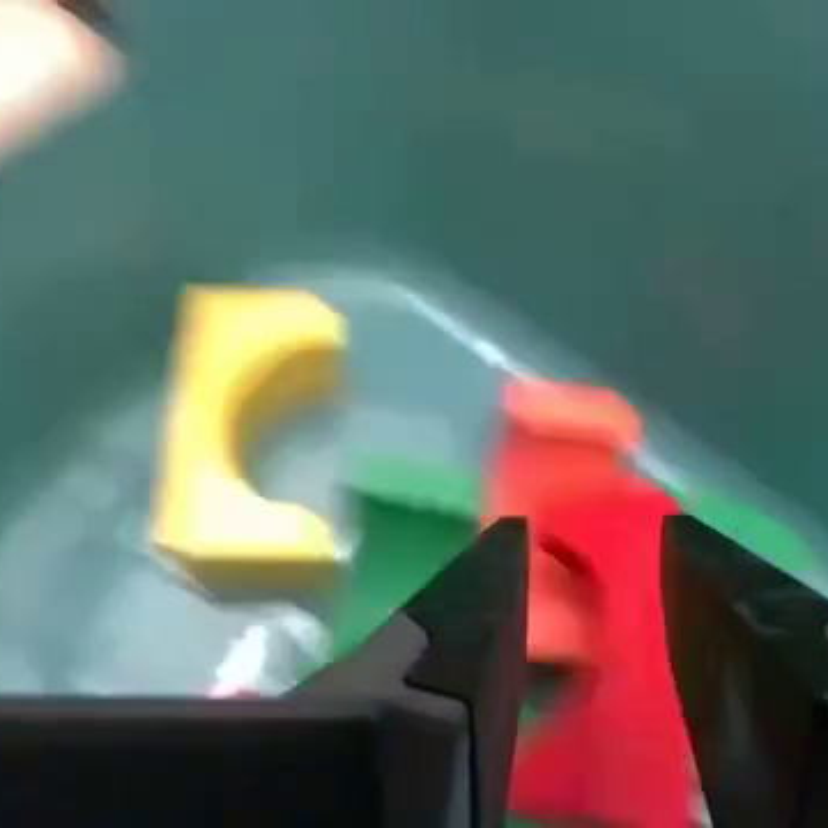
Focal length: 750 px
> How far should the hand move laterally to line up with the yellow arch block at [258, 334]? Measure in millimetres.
Left: 72 millimetres.
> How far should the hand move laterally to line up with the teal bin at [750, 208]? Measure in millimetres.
Right: 35 millimetres.
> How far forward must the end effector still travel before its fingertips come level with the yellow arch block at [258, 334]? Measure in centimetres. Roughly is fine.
About 7 centimetres.
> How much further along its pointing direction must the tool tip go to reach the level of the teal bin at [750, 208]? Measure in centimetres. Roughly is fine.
About 6 centimetres.
